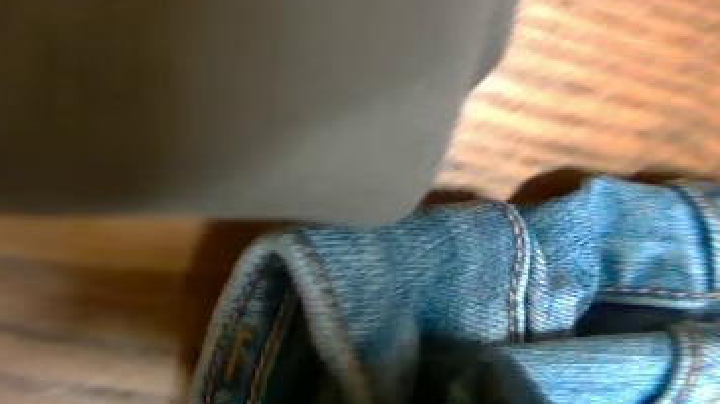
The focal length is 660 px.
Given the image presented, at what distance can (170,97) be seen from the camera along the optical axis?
0.064 m

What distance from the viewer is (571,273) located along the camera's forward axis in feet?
0.344

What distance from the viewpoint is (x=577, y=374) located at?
0.338ft

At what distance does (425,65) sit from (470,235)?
40 mm

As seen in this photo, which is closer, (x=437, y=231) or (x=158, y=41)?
(x=158, y=41)

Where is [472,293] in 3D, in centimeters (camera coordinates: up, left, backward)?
(-1.4, -1.7, -9.9)

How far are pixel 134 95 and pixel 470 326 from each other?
6.0 cm

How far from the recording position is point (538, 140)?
110 mm

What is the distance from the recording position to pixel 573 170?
4.43 inches

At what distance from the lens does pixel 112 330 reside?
104 millimetres

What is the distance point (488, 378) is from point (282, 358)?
31mm

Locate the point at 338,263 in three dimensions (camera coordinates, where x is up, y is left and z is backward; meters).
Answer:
(-0.008, 0.003, -0.091)

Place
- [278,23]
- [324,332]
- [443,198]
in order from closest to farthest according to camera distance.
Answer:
1. [278,23]
2. [324,332]
3. [443,198]

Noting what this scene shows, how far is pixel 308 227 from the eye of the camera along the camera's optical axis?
9.3 cm

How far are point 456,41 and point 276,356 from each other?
5.7 cm

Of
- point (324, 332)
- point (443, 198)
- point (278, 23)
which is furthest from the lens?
point (443, 198)

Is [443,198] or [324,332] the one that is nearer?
[324,332]

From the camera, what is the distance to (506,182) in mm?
111

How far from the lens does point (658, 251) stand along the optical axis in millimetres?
110

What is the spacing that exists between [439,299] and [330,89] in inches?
1.74

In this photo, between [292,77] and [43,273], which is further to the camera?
[43,273]

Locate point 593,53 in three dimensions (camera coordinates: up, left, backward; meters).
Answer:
(0.025, -0.040, -0.107)
